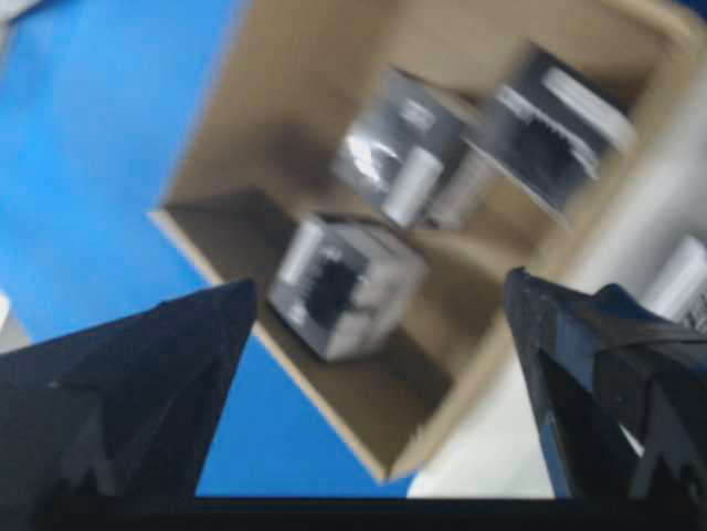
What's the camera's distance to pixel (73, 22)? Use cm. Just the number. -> 57.6
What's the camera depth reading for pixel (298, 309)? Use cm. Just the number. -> 36.9
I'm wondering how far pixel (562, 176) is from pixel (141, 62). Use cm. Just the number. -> 35.7
